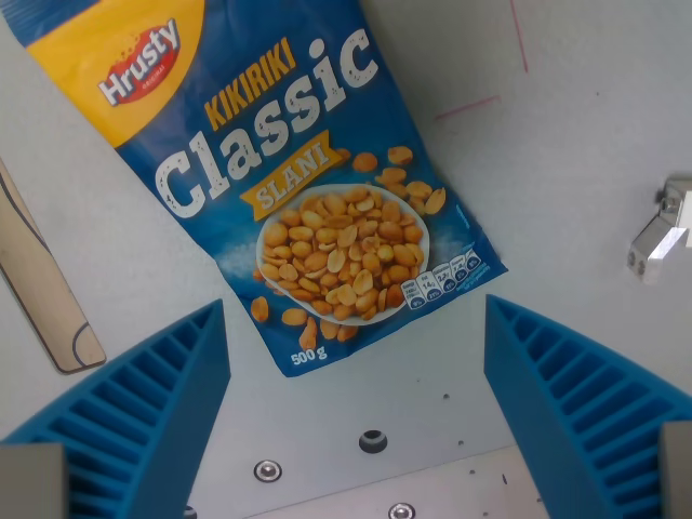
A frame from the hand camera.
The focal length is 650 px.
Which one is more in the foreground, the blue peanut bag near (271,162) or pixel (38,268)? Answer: The blue peanut bag near (271,162), I think.
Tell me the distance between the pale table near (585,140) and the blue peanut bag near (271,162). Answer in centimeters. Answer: Roughly 14.3 centimeters in a straight line.
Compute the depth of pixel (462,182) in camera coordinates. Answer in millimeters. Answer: Approximately 309 millimeters.
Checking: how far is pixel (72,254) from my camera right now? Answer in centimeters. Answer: Its depth is about 31.9 centimeters.
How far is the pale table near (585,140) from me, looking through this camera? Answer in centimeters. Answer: It's roughly 30.2 centimeters from the lens.
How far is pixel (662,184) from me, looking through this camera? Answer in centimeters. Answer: Close to 31.1 centimeters.
